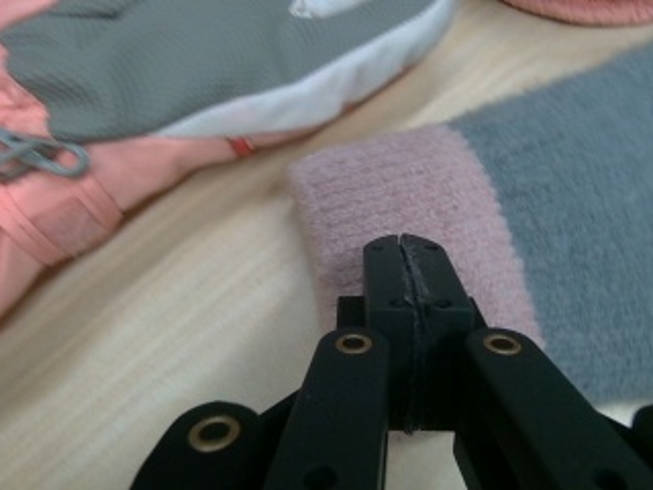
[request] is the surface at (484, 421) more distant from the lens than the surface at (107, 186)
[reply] Nope.
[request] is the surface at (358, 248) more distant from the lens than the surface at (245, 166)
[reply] Nope.
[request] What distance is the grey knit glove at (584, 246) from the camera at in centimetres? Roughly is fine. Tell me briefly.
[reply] It's roughly 12 centimetres from the lens.
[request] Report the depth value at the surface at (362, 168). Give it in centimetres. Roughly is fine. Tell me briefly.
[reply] Depth: 12 centimetres.
